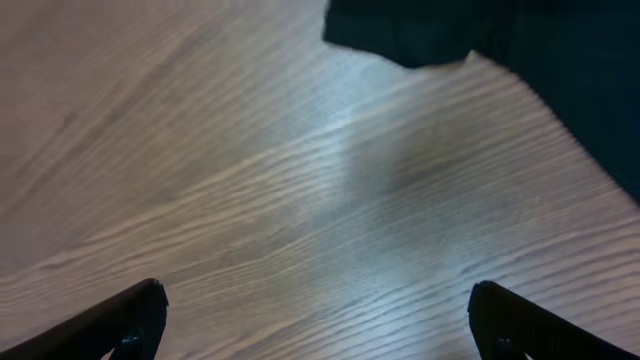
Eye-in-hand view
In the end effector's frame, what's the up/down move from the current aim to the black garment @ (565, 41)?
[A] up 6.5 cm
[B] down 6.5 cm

A

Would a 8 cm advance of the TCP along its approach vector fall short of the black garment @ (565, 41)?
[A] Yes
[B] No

A

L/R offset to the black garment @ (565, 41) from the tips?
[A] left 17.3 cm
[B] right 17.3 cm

B

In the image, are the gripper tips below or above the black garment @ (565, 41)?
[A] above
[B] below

B

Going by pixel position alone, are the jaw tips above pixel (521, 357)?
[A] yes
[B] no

A

